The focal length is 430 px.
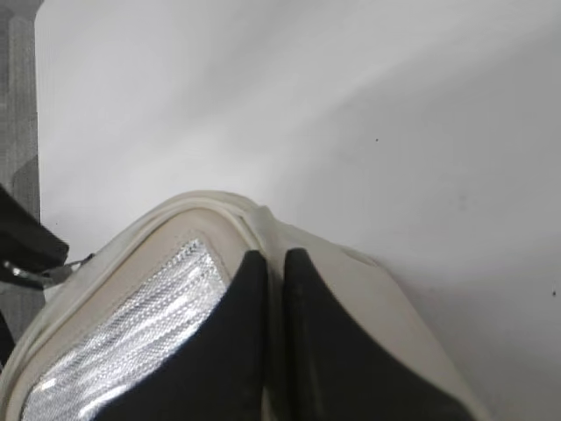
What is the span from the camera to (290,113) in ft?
0.91

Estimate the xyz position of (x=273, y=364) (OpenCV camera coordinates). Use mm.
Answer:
(-2, 38, 97)

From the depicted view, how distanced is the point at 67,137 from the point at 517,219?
38.8 centimetres

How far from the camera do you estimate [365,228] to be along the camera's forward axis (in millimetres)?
227

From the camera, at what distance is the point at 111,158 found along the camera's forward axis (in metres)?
0.37

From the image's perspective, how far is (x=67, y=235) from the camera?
1.219 feet

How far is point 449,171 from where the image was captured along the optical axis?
0.696ft

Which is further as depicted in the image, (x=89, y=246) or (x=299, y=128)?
(x=89, y=246)

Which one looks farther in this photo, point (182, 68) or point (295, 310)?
point (182, 68)

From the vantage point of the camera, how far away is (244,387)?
0.06m

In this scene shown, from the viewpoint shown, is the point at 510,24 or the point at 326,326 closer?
the point at 326,326

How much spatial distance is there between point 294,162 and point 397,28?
97 millimetres

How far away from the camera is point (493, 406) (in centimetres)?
17.6

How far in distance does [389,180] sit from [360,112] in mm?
46

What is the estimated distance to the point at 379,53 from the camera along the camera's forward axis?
0.829ft

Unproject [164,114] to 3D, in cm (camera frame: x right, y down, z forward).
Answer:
(-9.4, -6.4, 34.5)

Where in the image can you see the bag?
(368, 288)

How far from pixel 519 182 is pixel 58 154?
391mm
